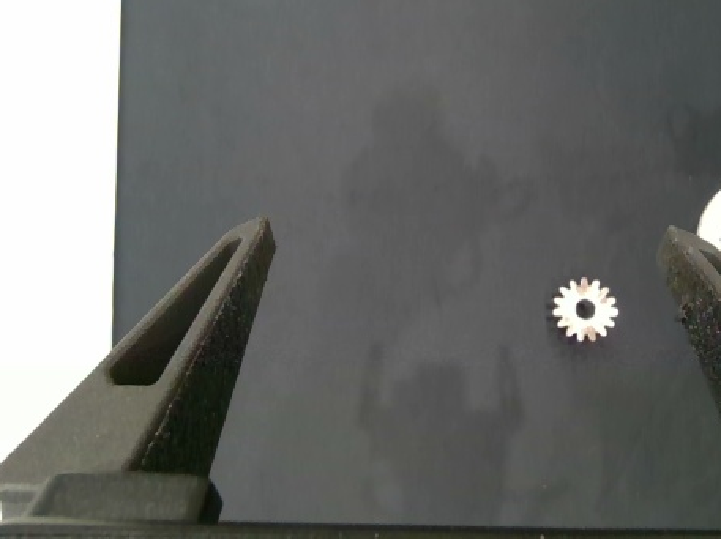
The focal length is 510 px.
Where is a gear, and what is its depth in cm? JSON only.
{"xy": [584, 320], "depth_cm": 41.6}
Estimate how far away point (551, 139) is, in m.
0.461
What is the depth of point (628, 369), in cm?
42.2
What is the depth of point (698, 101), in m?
0.463
